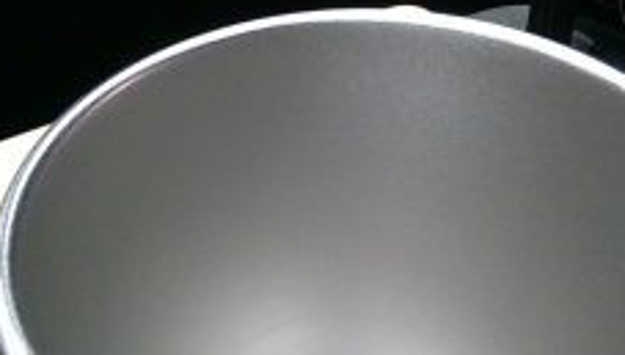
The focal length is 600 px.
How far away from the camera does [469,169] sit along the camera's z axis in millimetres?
100

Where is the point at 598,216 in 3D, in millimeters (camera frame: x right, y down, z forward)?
(40, 5, 86)

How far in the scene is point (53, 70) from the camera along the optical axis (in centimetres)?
89.1

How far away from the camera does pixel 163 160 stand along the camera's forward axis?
0.09 metres

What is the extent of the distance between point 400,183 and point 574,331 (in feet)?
0.12

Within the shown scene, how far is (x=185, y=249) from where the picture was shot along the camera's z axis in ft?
0.32

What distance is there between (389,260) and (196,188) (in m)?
0.04

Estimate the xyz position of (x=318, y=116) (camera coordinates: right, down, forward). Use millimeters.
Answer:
(1, -10, 102)

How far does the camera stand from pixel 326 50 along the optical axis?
9.8cm

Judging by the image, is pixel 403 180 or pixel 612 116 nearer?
pixel 612 116

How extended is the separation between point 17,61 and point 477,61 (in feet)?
2.96

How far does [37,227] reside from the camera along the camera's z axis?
7.1 centimetres

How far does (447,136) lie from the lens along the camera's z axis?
0.328ft

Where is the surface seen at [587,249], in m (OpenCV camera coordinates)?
(0.040, 0.010, 0.088)

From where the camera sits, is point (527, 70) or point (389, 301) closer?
point (527, 70)

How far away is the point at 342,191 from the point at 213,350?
0.119 feet

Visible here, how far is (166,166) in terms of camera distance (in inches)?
3.62

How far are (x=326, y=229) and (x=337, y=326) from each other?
2.1 cm

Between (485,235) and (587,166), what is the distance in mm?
21

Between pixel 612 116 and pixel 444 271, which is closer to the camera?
pixel 612 116

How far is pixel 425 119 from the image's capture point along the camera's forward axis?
0.330 ft
